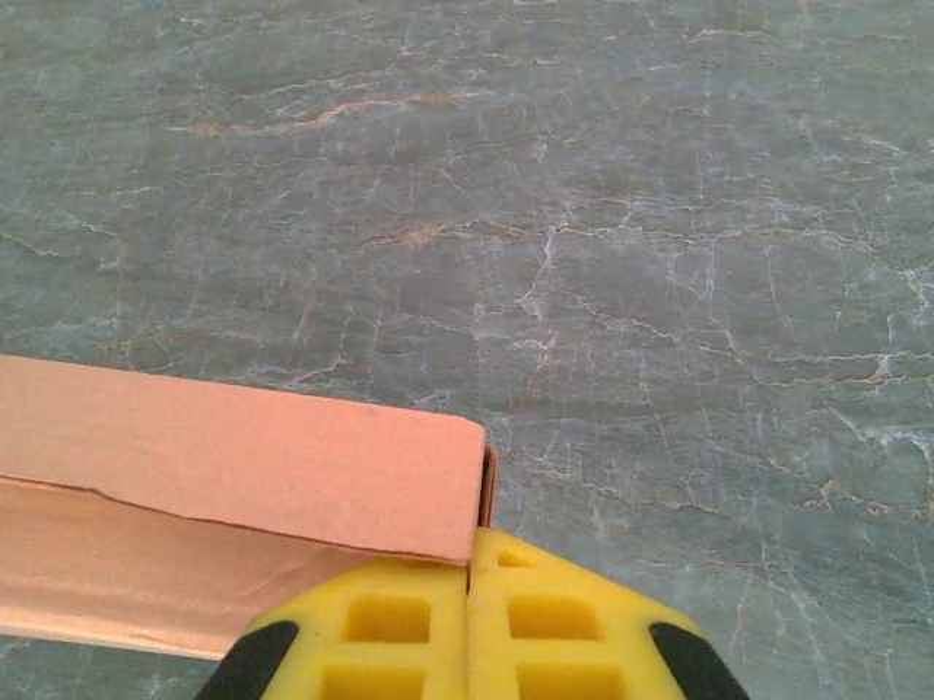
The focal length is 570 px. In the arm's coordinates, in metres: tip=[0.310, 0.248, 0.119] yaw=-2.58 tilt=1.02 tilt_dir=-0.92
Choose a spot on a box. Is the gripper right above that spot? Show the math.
Box: at (172, 506)
Where the gripper would land: (475, 559)
Error right in the image ≈ -0.041 m
Error up in the image ≈ 0.004 m
Image right, in the arm's axes = (cos(yaw), sin(yaw)) = (cos(-2.58), sin(-2.58)) = (-0.846, -0.533)
Image up, in the arm's axes = (-sin(yaw), cos(yaw)) = (0.533, -0.846)
Move = error right × image right + error up × image up = -0.041 × (-0.846, -0.533) + 0.004 × (0.533, -0.846) = (0.037, 0.018) m
Target = tip + move = (0.310, 0.248) + (0.037, 0.018) = (0.347, 0.266) m
Distance to move = √(0.037² + 0.018²) = 0.041 m
Lined up (within 0.02 m)? 0.041 ≥ 0.02, so no
